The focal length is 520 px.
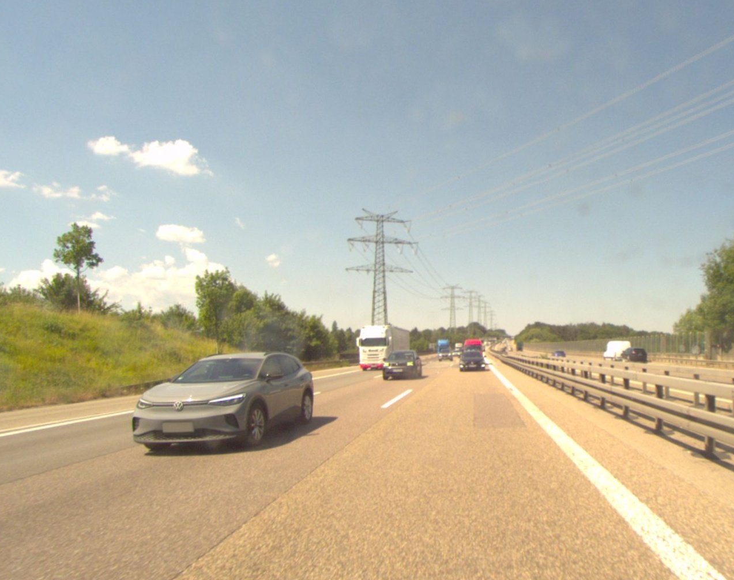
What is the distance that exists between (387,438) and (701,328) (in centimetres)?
6227

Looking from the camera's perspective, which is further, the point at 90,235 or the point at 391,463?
the point at 90,235

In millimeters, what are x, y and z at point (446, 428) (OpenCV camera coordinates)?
(1747, 2912, 10693)

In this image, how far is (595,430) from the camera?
30.6ft

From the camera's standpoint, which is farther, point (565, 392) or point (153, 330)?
point (153, 330)

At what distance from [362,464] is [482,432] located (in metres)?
3.21

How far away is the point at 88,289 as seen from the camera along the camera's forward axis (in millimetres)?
42878

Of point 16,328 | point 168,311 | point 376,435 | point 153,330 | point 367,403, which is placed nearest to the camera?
point 376,435

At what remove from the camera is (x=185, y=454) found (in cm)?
941

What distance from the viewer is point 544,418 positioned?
11.3 m

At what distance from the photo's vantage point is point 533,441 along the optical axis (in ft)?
28.3

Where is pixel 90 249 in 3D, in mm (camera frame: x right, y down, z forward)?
(-16999, -2240, 38579)

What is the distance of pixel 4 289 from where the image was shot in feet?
144

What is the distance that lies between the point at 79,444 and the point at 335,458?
6077mm

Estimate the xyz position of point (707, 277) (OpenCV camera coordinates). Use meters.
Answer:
(37.52, -1.63, 52.09)

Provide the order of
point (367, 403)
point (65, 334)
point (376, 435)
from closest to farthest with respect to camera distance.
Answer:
point (376, 435) < point (367, 403) < point (65, 334)

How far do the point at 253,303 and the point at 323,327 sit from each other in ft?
27.1

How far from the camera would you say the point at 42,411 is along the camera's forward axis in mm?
19824

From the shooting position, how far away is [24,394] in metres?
23.4

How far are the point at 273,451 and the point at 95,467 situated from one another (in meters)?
2.57

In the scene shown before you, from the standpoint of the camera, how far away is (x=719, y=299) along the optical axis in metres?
48.5

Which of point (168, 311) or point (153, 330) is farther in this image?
point (168, 311)

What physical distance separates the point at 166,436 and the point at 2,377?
1941 cm
